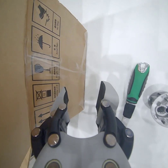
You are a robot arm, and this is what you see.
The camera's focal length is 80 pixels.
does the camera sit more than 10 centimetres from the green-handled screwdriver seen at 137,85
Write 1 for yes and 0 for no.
1
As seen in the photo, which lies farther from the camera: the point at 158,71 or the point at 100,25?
the point at 100,25
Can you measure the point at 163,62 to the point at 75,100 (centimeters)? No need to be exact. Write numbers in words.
twenty-two centimetres
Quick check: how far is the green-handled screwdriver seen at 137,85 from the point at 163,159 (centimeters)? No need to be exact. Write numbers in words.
nineteen centimetres
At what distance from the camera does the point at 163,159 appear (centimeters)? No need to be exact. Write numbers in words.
fifteen centimetres
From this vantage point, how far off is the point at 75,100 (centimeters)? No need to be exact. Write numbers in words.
twenty-one centimetres
